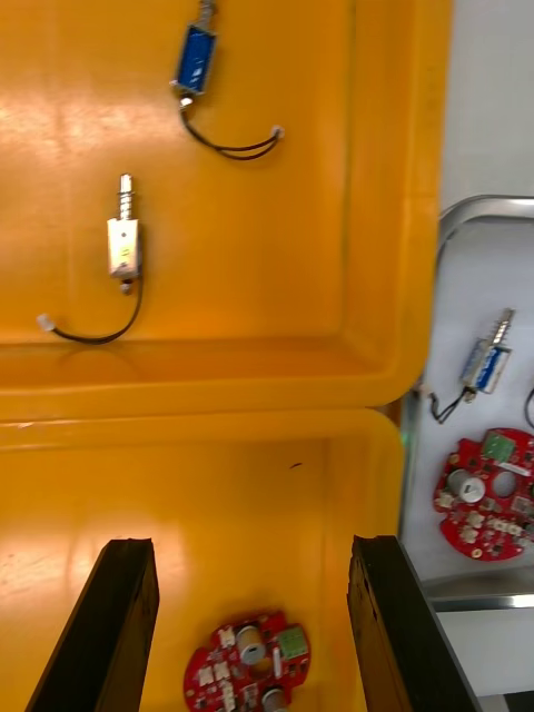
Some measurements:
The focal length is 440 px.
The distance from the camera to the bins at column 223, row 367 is 21.3 cm.
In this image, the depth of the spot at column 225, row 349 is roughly 24.6 cm.
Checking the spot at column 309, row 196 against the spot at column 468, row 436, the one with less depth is the spot at column 309, row 196.
